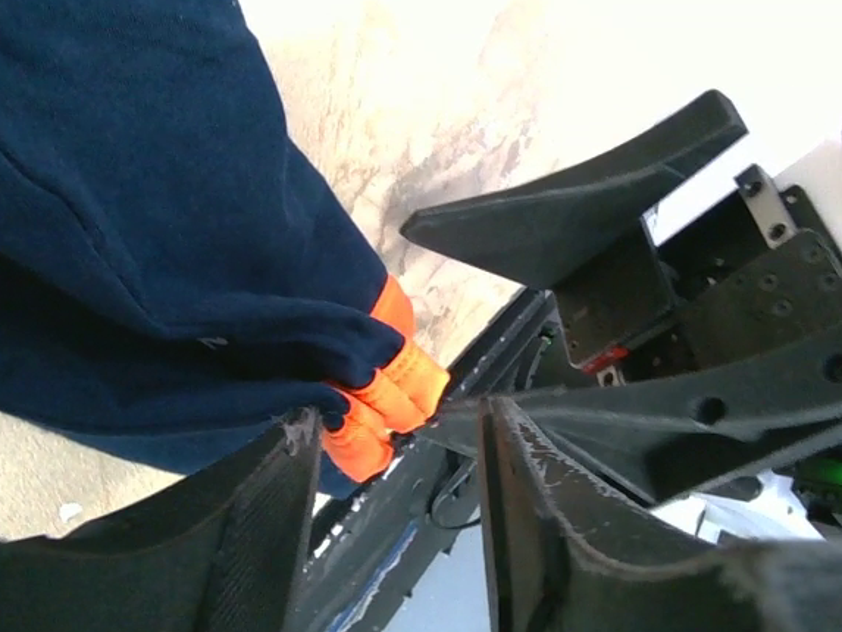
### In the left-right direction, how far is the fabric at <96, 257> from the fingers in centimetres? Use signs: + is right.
-5.6

